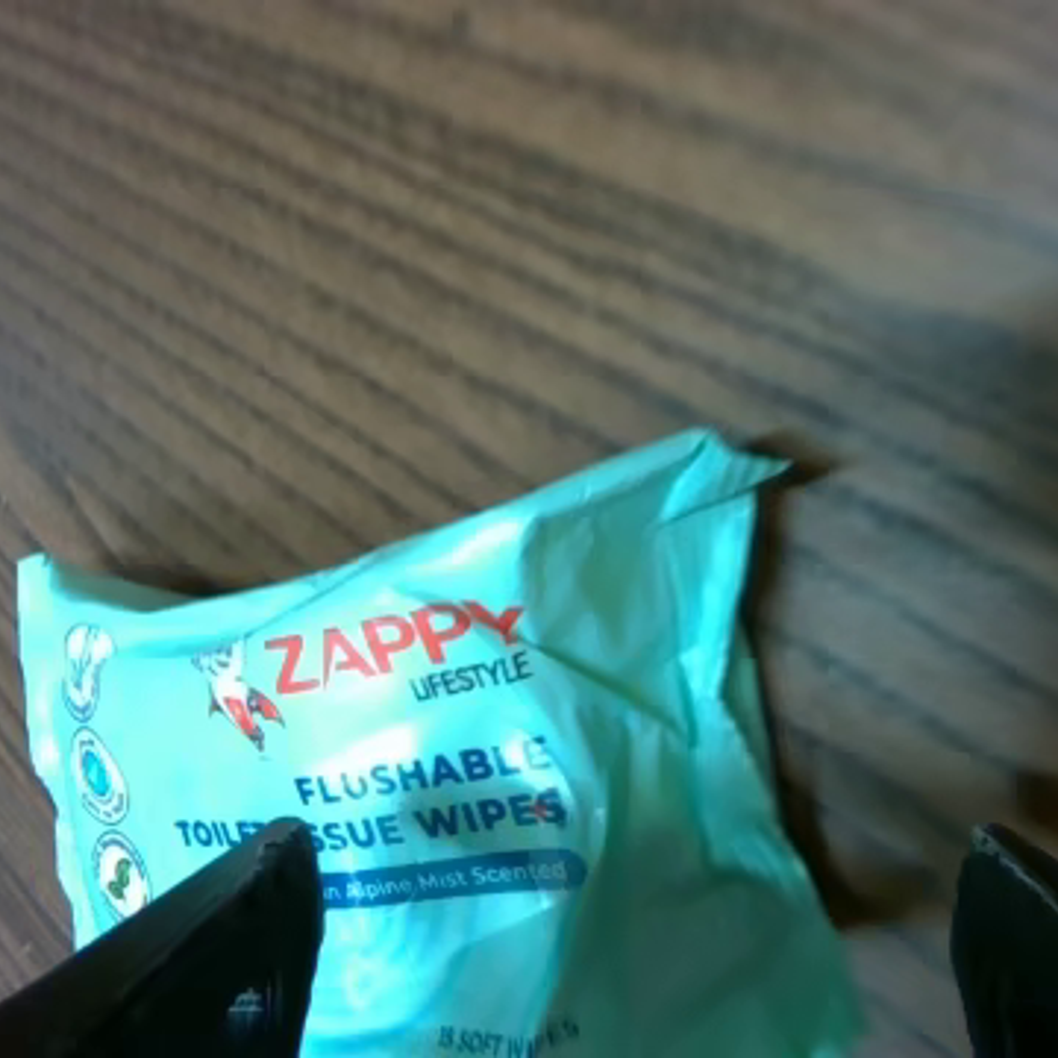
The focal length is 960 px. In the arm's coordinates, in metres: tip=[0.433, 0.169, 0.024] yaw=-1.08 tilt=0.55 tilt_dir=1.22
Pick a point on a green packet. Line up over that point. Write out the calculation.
Green packet: at (474, 700)
Where the gripper would land: (670, 837)
Offset right in the image ≈ -0.018 m
Offset up in the image ≈ 0.017 m
Image right, in the arm's axes = (cos(yaw), sin(yaw)) = (cos(-1.08), sin(-1.08)) = (0.471, -0.882)
Image up, in the arm's axes = (-sin(yaw), cos(yaw)) = (0.882, 0.471)
Move = offset right * image right + offset up * image up = -0.018 * (0.471, -0.882) + 0.017 * (0.882, 0.471) = (0.007, 0.024) m
Goal = tip + move = (0.433, 0.169) + (0.007, 0.024) = (0.440, 0.193) m
Length of the move = sqrt(0.007^2 + 0.024^2) = 0.025 m
Lined up already (within 0.02 m)? 0.025 >= 0.02, so no
